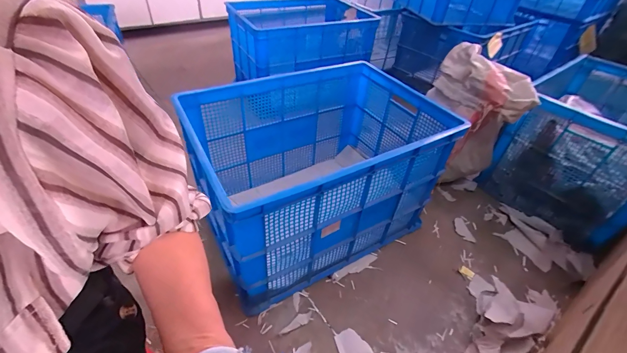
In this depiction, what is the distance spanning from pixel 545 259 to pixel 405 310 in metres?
0.642

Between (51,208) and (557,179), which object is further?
(557,179)

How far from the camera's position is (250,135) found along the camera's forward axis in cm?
119.6

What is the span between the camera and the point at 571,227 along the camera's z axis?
124.8 cm

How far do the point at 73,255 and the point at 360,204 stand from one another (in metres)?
0.780

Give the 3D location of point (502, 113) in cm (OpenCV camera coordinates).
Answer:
(63.9, -21.4, 101.0)

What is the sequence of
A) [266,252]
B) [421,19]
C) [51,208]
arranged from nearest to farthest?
1. [51,208]
2. [266,252]
3. [421,19]

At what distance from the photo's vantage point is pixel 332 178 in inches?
28.11

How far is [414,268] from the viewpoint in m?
1.149

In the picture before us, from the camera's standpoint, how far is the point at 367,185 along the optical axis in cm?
84.6

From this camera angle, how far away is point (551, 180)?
1263mm

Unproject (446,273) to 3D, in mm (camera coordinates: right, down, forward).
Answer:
(502, 365, 1132)

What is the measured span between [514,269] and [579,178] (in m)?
0.457

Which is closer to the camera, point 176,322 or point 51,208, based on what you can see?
point 51,208

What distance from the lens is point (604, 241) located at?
1.162m

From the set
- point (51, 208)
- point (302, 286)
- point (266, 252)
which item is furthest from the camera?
point (302, 286)

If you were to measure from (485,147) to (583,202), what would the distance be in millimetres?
455

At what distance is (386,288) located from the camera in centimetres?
106.9

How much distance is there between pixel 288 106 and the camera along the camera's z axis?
1.234 m

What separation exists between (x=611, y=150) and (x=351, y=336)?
1133mm

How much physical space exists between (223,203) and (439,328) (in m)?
0.822

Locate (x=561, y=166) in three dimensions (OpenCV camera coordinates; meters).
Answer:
(1.006, -0.041, 1.213)
